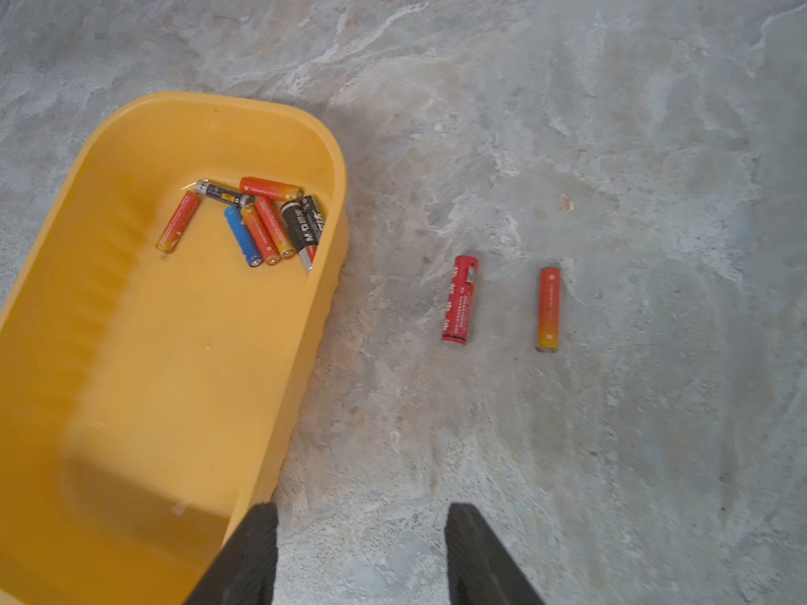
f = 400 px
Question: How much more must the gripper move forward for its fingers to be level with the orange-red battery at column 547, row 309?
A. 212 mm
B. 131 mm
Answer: B. 131 mm

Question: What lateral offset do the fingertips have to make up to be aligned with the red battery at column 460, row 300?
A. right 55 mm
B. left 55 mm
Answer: A. right 55 mm

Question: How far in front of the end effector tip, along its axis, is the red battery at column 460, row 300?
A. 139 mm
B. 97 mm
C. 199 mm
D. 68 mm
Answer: A. 139 mm

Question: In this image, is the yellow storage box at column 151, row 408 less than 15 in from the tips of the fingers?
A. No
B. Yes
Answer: B. Yes

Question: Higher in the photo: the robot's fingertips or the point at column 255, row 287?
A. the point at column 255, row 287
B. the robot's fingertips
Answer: A. the point at column 255, row 287

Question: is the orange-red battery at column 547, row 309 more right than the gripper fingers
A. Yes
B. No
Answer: A. Yes

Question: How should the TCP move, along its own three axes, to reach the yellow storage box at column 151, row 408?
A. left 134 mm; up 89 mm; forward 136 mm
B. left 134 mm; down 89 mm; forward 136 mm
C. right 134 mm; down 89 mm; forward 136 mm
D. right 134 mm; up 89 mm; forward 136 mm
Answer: B. left 134 mm; down 89 mm; forward 136 mm

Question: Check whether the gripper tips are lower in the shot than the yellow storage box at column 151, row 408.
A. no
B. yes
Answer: B. yes

